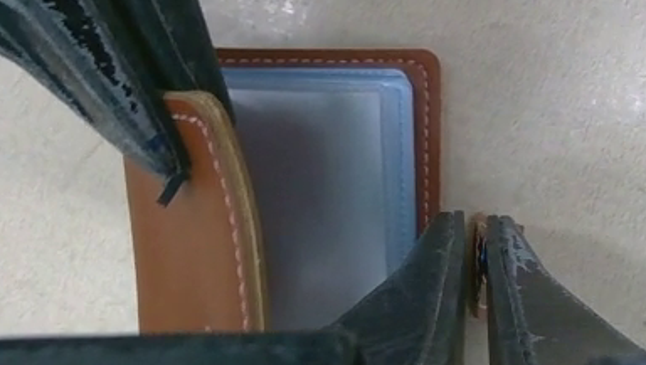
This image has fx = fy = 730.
> From where the camera sits, does the spot at [214, 182] lie nearer than the spot at [264, 56]? Yes or no?
yes
> Tell me the distance from the viewpoint to the spot at [317, 86].
about 16 cm
> So how far away from us is the spot at [179, 7] in this picture?
about 11 cm
> What distance is there between the spot at [179, 7] and the spot at [264, 56]?
about 6 cm
> Please estimate how far the spot at [365, 175] lies from the spot at [214, 182].
about 5 cm
> What is the distance between the camera and the spot at [365, 175]?
about 16 cm
> What is the Euclidean distance between the spot at [318, 130] and the spot at [429, 105]?
about 3 cm
